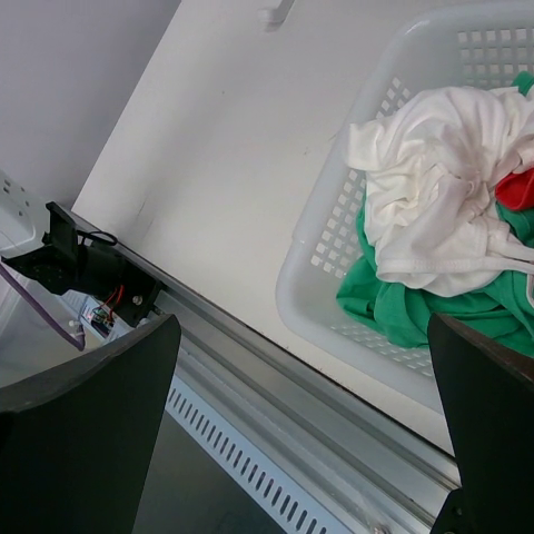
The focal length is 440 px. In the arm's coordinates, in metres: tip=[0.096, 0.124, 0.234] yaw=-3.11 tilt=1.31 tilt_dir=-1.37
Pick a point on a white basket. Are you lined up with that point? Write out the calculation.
White basket: pixel (466, 45)
Going straight down, the gripper lands at: (420, 372)
Gap right in the image ≈ 0.055 m
Gap up in the image ≈ 0.237 m
Image right, in the arm's axes = (cos(yaw), sin(yaw)) = (cos(-3.11), sin(-3.11)) = (-1.000, -0.032)
Image up, in the arm's axes = (-sin(yaw), cos(yaw)) = (0.032, -1.000)
Move = gap right × image right + gap up × image up = 0.055 × (-1.000, -0.032) + 0.237 × (0.032, -1.000) = (-0.047, -0.239) m
Goal = tip + move = (0.096, 0.124) + (-0.047, -0.239) = (0.049, -0.115) m
Length of the move = √((-0.047)² + (-0.239)²) = 0.244 m
Lined up (within 0.02 m)? 0.244 ≥ 0.02, so no
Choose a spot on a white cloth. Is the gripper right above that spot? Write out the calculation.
White cloth: pixel (434, 158)
Going straight down, the gripper lands at: (420, 372)
Gap right in the image ≈ 0.027 m
Gap up in the image ≈ 0.126 m
Image right, in the arm's axes = (cos(yaw), sin(yaw)) = (cos(-3.11), sin(-3.11)) = (-1.000, -0.032)
Image up, in the arm's axes = (-sin(yaw), cos(yaw)) = (0.032, -1.000)
Move = gap right × image right + gap up × image up = 0.027 × (-1.000, -0.032) + 0.126 × (0.032, -1.000) = (-0.023, -0.127) m
Goal = tip + move = (0.096, 0.124) + (-0.023, -0.127) = (0.073, -0.003) m
Length of the move = √((-0.023)² + (-0.127)²) = 0.129 m
Lined up (within 0.02 m)? 0.129 ≥ 0.02, so no
